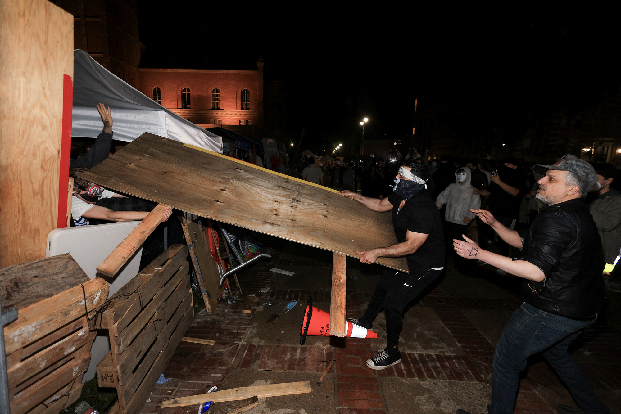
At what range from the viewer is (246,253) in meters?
5.56

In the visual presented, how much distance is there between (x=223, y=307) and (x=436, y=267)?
2967 mm

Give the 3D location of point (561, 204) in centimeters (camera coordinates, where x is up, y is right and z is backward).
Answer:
(2, 179, -203)

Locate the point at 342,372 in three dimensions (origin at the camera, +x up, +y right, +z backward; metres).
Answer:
(-1.74, 0.34, -2.98)

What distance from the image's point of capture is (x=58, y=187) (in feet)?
7.98

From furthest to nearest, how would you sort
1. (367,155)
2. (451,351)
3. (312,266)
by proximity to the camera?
(367,155)
(312,266)
(451,351)

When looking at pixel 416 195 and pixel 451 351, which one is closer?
pixel 416 195

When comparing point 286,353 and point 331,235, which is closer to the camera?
point 331,235

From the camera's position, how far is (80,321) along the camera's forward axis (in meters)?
2.10

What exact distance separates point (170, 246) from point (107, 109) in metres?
2.14

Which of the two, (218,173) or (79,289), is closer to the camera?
(79,289)

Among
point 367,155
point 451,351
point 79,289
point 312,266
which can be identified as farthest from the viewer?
point 367,155

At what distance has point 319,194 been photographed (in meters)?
3.26

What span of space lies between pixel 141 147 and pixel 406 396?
3573mm

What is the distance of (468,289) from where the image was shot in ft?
16.6

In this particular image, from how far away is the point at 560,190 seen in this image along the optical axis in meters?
2.05

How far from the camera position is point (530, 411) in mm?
2600

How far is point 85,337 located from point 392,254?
2554 millimetres

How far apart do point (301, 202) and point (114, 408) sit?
227 centimetres

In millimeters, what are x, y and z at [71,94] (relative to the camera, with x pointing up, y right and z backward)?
(996, -2117, -2516)

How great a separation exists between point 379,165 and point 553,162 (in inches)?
1139

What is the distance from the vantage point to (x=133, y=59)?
3375 centimetres

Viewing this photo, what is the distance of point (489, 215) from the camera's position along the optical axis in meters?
2.49
